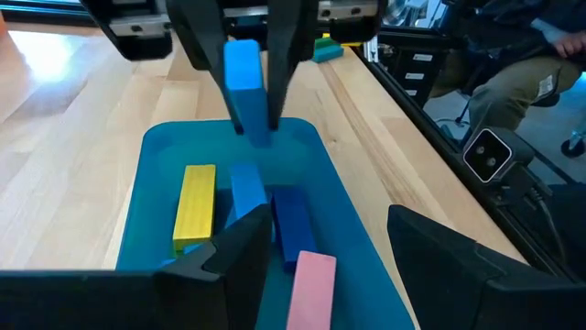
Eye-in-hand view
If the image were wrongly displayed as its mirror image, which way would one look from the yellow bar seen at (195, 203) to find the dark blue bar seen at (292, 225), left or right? left
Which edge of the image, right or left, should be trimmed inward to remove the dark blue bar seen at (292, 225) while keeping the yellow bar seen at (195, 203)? right
